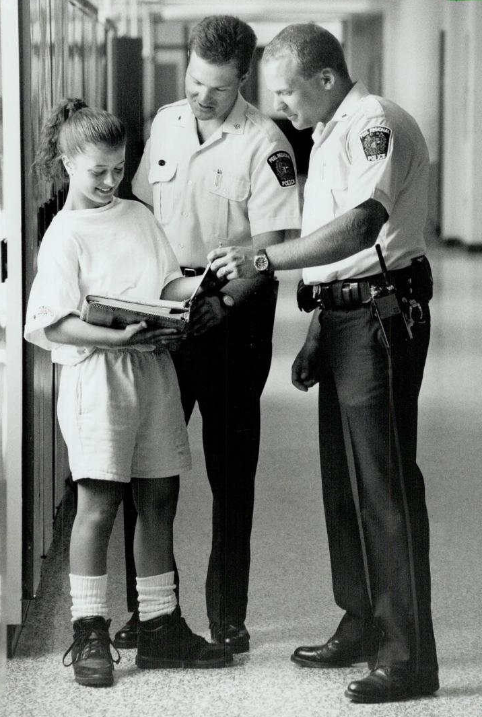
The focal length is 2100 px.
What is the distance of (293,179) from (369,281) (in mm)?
328

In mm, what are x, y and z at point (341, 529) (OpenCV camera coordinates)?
(246, 419, 5147)

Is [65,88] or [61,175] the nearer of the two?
[61,175]

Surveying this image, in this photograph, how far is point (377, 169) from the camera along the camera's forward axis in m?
4.47

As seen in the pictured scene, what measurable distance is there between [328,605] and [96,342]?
113 centimetres

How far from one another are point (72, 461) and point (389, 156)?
1.05m

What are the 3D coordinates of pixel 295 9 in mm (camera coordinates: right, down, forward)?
(124, -789, 4750)

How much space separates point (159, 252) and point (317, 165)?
1.36 feet

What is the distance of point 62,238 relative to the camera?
471 centimetres

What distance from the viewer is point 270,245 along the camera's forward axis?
191 inches

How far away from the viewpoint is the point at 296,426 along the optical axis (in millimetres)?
5072

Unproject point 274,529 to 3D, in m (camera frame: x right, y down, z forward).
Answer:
(0.10, 0.48, 5.95)

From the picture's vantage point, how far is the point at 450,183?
518cm

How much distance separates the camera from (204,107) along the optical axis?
15.8 feet

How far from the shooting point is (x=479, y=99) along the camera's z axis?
5143mm

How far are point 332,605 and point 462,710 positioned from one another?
0.61m

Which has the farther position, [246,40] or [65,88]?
[65,88]

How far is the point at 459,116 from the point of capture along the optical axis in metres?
5.00

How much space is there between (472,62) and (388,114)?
0.80 ft

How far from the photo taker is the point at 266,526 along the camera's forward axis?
6.02 meters
